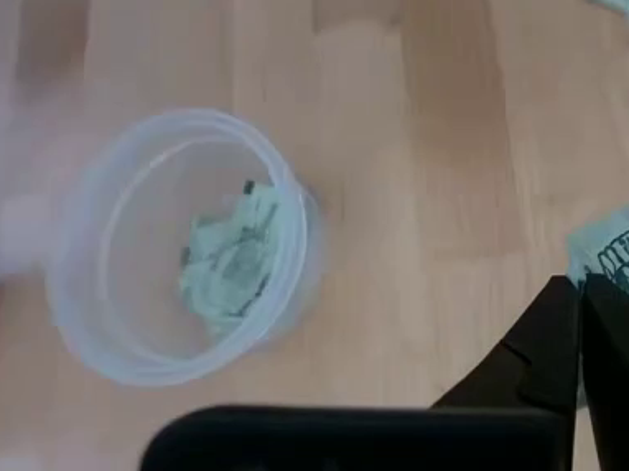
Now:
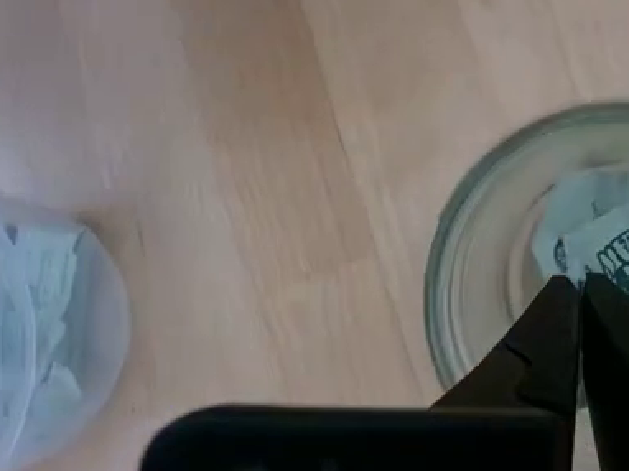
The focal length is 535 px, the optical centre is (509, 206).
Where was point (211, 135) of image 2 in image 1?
[415, 150]
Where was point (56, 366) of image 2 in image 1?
[267, 287]
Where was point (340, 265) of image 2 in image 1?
[496, 254]
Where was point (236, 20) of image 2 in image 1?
[450, 79]
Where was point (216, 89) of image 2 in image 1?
[426, 120]
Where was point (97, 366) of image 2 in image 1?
[295, 294]
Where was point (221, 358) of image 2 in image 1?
[390, 305]
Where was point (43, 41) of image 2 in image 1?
[297, 62]
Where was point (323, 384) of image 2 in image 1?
[467, 334]
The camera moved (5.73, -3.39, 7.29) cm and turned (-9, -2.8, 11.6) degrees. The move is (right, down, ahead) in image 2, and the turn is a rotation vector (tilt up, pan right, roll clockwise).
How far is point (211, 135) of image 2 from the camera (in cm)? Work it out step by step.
In image 1: (415, 150)
Lens distortion: small
Without the rotation = (415, 150) rotated by (9, 2.8, -11.6) degrees = (421, 82)
Parallax in x = 421 - 211 = 210 px
Pixels from centre = 421 - 509 = -88 px
Depth = (focal length * move right - pixels from centre * move ahead) / parallax = (535 * 5.73 - (-88) * 7.29) / 210 = (3065.55 - (-641.52)) / 210 = 3707.07 / 210 = 17.7 cm
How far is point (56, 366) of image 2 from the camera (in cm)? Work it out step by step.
In image 1: (267, 287)
Lens distortion: too large to triangulate
Depth by eye ~ 17.1 cm
